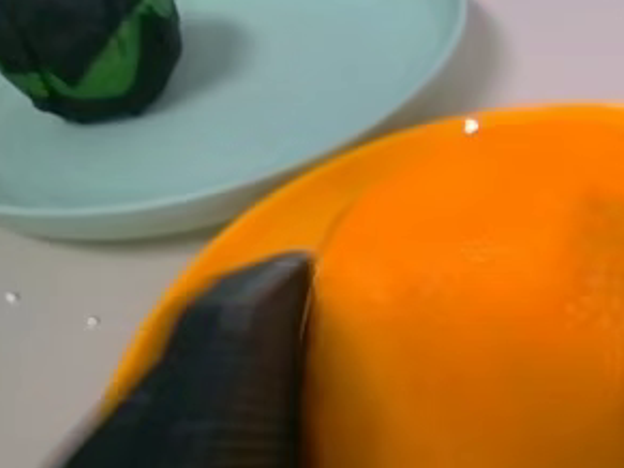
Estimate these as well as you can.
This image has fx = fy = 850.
the surface at column 369, row 325 z distance from camera:
8.2 cm
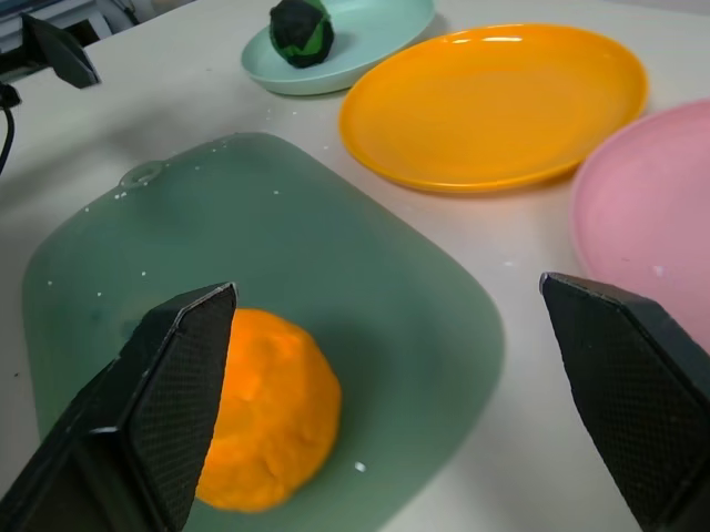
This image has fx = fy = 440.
the surface at column 281, row 82 z distance from camera:
38.6 cm
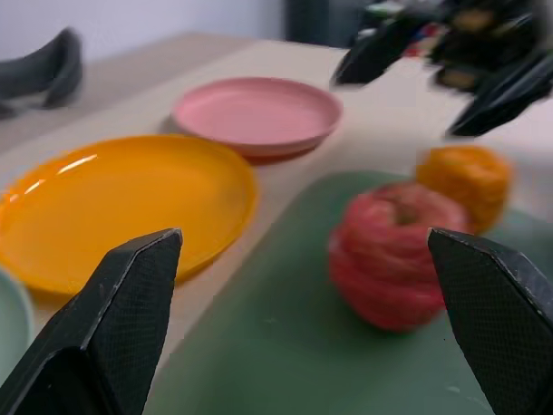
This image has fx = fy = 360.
the surface at column 257, row 275 z distance from camera:
23.4 cm
